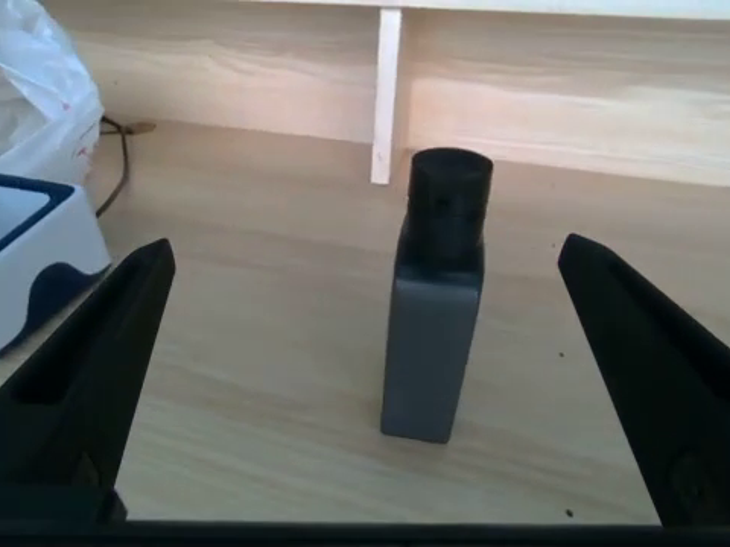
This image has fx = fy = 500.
point column 282, row 313 distance from lens	33.5 cm
additional distance point column 580, row 198 beyond the bottle at column 432, row 350	26.0 cm
distance camera to point column 645, row 60	44.7 cm
distance to point column 561, row 228 minus distance to point column 256, row 400	15.1 cm
